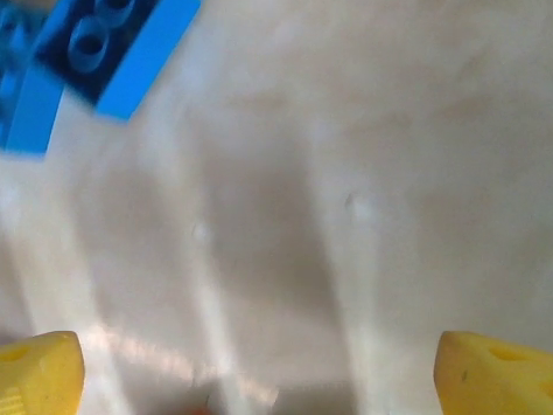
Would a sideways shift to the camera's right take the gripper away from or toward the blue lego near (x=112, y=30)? away from
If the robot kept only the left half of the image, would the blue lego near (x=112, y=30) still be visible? yes
